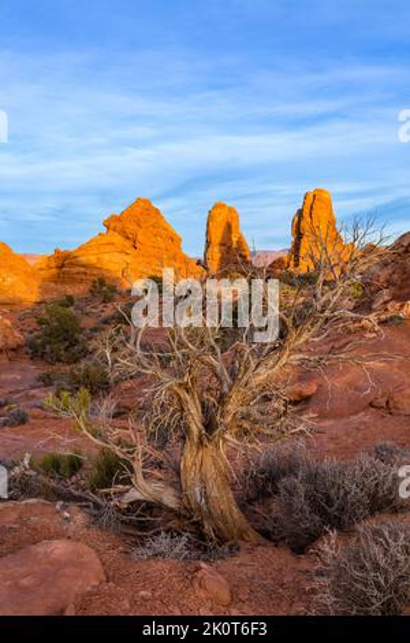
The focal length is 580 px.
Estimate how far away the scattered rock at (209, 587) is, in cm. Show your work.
Edges: (193, 574), (231, 596)
Physical size ~ 31.6 cm
Size in pixels = sqrt((231 - 193)**2 + (596 - 574)**2) = 44 px
Distance = focal length * physical size / size in pixels = 580 * 31.6 / 44 = 416.5 cm
